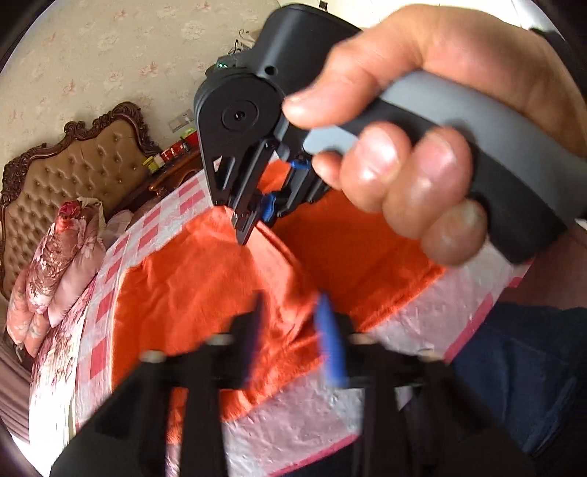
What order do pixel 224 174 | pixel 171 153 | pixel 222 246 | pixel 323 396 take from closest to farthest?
pixel 323 396 < pixel 224 174 < pixel 222 246 < pixel 171 153

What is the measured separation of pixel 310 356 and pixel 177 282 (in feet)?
0.508

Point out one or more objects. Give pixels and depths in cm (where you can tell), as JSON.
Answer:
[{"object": "tufted brown headboard", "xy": [77, 176]}, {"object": "pink-and-white checked bed cover", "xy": [294, 426], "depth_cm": 10.0}]

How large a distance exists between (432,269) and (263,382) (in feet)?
0.403

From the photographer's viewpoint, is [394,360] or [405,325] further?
[405,325]

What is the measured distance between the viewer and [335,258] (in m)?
0.153

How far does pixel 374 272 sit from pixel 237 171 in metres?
0.105

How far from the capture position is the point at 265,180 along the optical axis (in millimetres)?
247

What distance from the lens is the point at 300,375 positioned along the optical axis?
0.376 ft

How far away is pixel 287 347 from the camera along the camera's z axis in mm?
123

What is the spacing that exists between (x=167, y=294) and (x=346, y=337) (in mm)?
187

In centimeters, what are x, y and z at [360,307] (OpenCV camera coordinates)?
(3.9, 3.8, 12.5)

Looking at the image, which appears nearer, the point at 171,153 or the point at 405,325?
the point at 405,325

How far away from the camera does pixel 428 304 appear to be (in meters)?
0.117

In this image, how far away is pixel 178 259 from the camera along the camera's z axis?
227 millimetres

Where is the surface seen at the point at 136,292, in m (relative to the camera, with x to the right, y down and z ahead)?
(-0.171, 0.055, 0.202)

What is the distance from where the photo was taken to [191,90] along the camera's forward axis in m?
1.134

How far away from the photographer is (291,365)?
0.383 ft
